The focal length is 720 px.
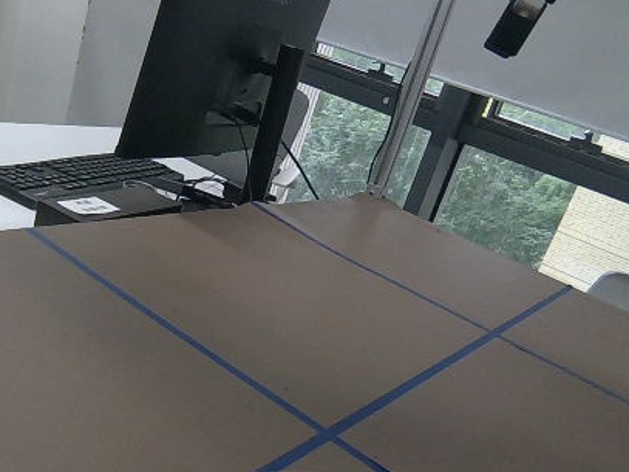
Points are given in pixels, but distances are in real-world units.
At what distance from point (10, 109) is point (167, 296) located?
200.0cm

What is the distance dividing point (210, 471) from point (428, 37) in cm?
102.1

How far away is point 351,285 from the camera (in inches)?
35.15

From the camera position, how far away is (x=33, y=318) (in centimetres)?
57.5

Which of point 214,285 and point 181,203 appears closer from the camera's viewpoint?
point 214,285

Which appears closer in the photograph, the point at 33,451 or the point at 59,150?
the point at 33,451

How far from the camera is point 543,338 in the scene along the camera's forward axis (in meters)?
0.941

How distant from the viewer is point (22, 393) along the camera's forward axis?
1.562 ft

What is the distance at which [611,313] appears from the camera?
1.150 metres

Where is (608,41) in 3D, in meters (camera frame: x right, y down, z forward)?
(0.850, -0.565, 2.209)

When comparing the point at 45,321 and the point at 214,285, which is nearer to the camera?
the point at 45,321

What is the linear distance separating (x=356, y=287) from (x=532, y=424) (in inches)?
10.85

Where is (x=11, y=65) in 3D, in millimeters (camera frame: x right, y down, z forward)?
(-1028, -580, 2381)

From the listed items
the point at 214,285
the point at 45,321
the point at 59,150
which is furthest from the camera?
the point at 59,150

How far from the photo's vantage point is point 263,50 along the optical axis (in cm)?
121.2

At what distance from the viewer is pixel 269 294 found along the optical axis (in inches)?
30.88

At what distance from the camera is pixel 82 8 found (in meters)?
2.248

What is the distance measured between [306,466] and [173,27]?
66.0 centimetres

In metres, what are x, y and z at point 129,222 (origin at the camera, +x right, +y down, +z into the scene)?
(-0.224, -0.017, 0.853)

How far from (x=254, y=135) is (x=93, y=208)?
0.410 m

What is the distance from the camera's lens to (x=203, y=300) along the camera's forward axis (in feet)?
2.347

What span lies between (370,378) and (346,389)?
0.043 m

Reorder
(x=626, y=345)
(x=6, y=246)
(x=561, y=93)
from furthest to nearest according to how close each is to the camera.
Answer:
(x=561, y=93) > (x=626, y=345) > (x=6, y=246)
